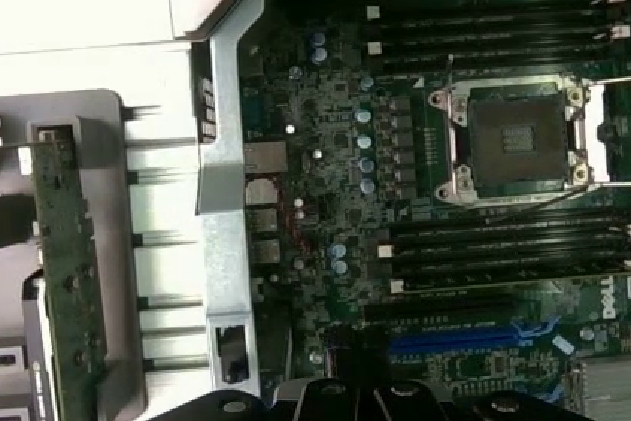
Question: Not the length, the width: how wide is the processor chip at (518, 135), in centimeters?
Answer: 5.7

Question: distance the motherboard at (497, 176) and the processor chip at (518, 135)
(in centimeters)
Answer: 2.8

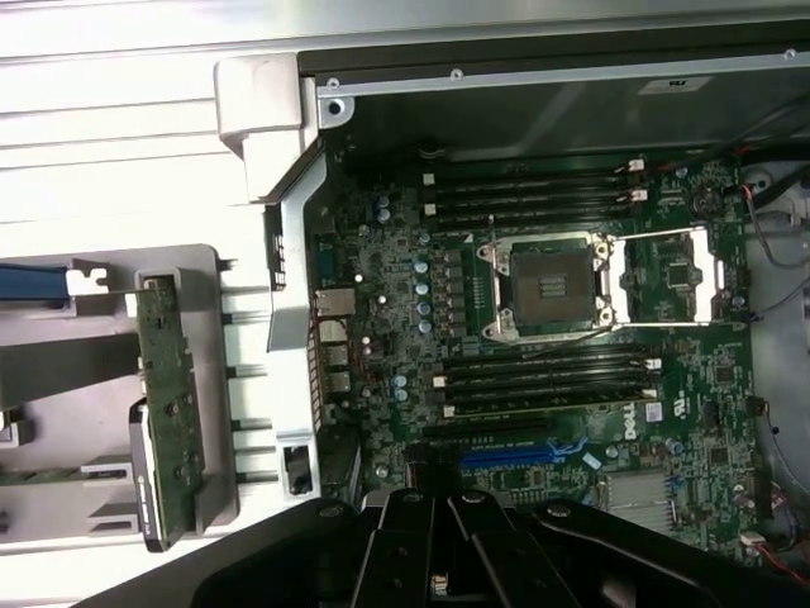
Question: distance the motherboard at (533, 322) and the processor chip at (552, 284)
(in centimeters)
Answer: 3.0

